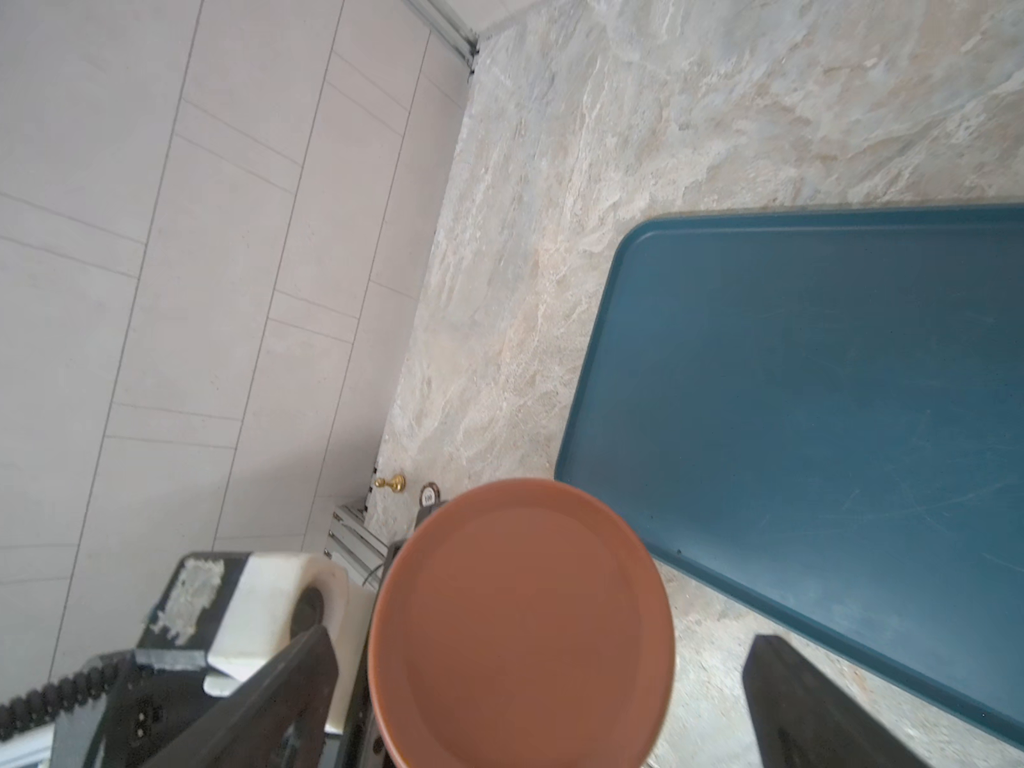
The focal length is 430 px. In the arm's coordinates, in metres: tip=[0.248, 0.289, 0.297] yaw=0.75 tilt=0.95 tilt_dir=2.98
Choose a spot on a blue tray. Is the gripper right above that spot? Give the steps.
Blue tray: pixel (870, 425)
Going straight down, the gripper lands at: (797, 562)
Offset right in the image: about 0.053 m
Offset up in the image: about 0.085 m
Image right, in the arm's axes = (cos(yaw), sin(yaw)) = (cos(0.75), sin(0.75)) = (0.732, 0.682)
Image up, in the arm's axes = (-sin(yaw), cos(yaw)) = (-0.682, 0.732)
Move = offset right * image right + offset up * image up = 0.053 * (0.732, 0.682) + 0.085 * (-0.682, 0.732) = (-0.019, 0.098) m
Target = tip + move = (0.248, 0.289) + (-0.019, 0.098) = (0.229, 0.387) m
Distance to move = sqrt((-0.019)^2 + 0.098^2) = 0.100 m
Lined up (within 0.02 m)? 0.100 >= 0.02, so no
